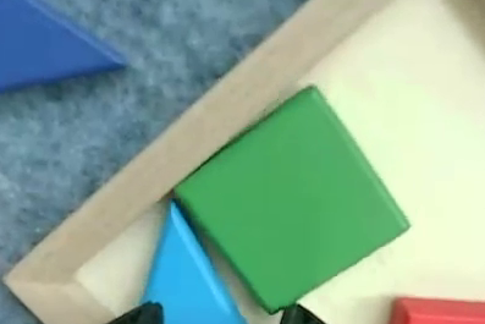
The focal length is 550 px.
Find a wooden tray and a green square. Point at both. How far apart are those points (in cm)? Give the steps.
Wooden tray: at (434, 45), depth ≈ 11.0 cm
Green square: at (291, 199), depth ≈ 11.3 cm
Gap across the image ≈ 4.1 cm
Depth gap = 11.3 - 11.0 = 0.3 cm
Total distance = √(gap across the image² + depth gap²) = √(4.1² + 0.3²) = 4.1 cm
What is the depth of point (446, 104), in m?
0.113
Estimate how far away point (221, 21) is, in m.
0.111
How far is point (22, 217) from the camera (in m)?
0.124
